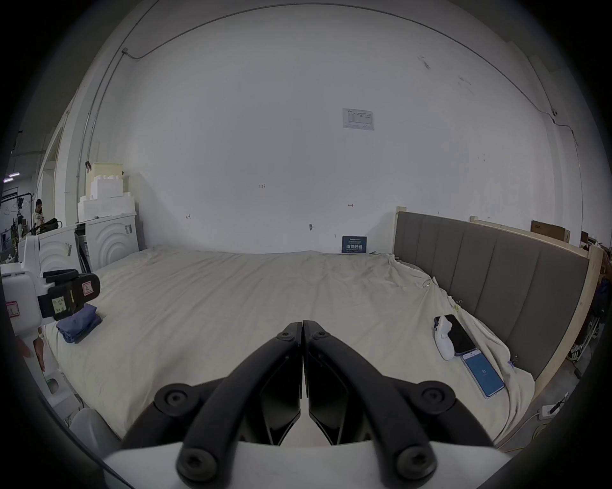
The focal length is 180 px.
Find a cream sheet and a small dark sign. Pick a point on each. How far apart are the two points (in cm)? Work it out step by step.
Cream sheet: at (183, 315), depth ≈ 47.0 cm
Small dark sign: at (351, 243), depth ≈ 125.3 cm
Difference in the image plane ≈ 75.4 cm
Depth difference = 125.3 − 47.0 = 78.3 cm
Straight-line distance = √(difference in the image plane² + depth difference²) = √(75.4² + 78.3²) = 108.7 cm
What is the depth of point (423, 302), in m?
0.519
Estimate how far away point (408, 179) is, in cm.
112.8
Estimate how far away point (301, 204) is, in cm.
120.7
